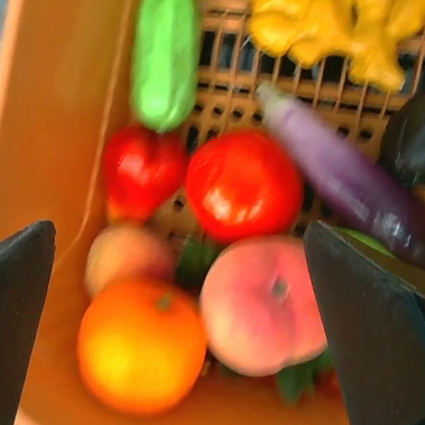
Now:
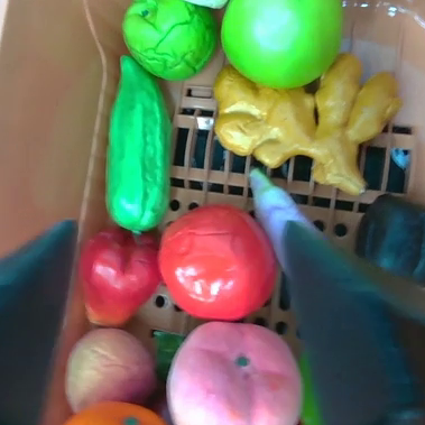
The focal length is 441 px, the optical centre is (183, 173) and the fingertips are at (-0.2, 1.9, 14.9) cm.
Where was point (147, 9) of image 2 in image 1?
out of view
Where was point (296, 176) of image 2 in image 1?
[325, 78]
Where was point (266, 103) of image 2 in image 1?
[302, 1]
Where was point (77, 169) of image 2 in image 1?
[103, 61]
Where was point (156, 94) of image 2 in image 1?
out of view
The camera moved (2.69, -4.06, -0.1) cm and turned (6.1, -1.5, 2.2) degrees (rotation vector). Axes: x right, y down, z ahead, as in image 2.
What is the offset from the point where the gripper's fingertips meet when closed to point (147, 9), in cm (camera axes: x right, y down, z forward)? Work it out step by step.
In image 1: out of view, so can't triangulate
Depth by eye: about 29.4 cm
Right of the camera = (x - centre x) * depth / focal length = (147 - 183) * 29.4 / 441 = -2.4 cm
Down from the camera = (y - centre y) * depth / focal length = (9 - 173) * 29.4 / 441 = -10.9 cm
Offset = (right, down, depth) - fingertips = (-2.4, -10.9, 29.4) - (-0.2, 1.9, 14.9) = (-2.2, -12.8, 14.5) cm
Between the fingers? no
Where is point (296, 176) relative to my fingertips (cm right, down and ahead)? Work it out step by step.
In image 1: (325, 78)
Lens distortion: small
With the camera's turn undone = (325, 78) rotated by (-6.1, 1.5, -2.2) degrees = (332, 120)
Shift in y = 120 - 176 = -56 px
Pixels from centre = 120 - 173 = -53 px
Depth = (focal length * move down - pixels from centre * move ahead) / shift = (441 * (-4.06) - (-53) * (-0.1)) / (-56) = (-1790.46 - 5.3) / (-56) = -1795.76 / (-56) = 32.1 cm
Right of the camera = (x - centre x) * depth / focal length = (296 - 183) * 32.1 / 441 = 8.2 cm
Down from the camera = (y - centre y) * depth / focal length = (176 - 173) * 32.1 / 441 = 0.2 cm
Offset = (right, down, depth) - fingertips = (8.2, 0.2, 32.1) - (-0.2, 1.9, 14.9) = (8.4, -1.7, 17.2) cm
Between the fingers? no
